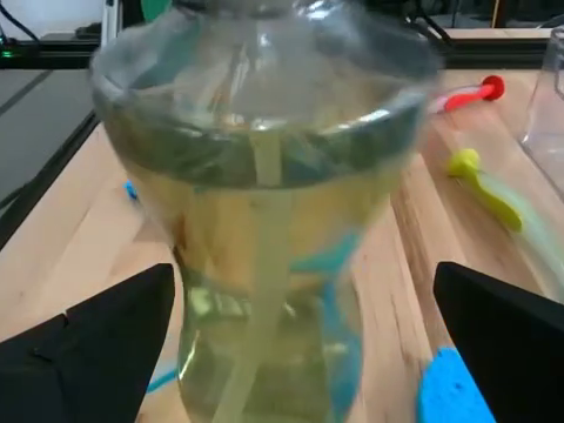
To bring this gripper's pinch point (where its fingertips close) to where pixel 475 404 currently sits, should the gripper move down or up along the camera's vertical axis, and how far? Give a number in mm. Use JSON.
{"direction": "down", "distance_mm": 80}

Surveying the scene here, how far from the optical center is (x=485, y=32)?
0.673 metres

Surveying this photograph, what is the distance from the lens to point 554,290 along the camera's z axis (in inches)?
10.41

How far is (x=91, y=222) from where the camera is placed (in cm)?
31.7

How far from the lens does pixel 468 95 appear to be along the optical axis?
45.9cm

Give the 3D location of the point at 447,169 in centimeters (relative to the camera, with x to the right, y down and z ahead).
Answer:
(15.5, -3.9, 36.1)

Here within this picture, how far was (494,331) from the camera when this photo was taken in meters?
0.084

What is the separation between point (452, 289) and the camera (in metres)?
0.099

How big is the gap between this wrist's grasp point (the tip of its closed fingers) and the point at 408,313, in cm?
16.8

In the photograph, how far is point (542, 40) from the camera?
592 mm

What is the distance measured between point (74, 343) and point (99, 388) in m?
0.013

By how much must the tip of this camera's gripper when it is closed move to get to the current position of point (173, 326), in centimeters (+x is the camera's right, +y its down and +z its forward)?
(-7.9, 5.6, 13.6)

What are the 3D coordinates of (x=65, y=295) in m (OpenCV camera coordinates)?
(-0.151, 0.059, 0.262)

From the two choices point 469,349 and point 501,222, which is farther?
point 501,222

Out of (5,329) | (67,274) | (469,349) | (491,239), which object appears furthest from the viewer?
(491,239)

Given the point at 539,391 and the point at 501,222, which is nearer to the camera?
the point at 539,391

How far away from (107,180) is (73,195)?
33mm

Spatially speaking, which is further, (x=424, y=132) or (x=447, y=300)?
(x=424, y=132)

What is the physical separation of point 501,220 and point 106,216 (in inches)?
12.95

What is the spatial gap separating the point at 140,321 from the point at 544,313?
0.273 feet

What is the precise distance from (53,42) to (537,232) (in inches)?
27.45

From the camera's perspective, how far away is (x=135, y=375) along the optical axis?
8.4 cm

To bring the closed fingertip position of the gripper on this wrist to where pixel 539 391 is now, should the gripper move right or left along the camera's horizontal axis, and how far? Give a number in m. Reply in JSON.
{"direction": "right", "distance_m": 0.040}

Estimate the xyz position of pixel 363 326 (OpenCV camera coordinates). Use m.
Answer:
(0.052, 0.073, 0.246)

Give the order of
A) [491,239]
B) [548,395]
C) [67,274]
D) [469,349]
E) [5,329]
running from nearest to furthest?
[548,395], [469,349], [5,329], [67,274], [491,239]

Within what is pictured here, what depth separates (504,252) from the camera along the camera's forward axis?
0.292 m

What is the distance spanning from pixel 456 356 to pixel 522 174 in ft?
0.768
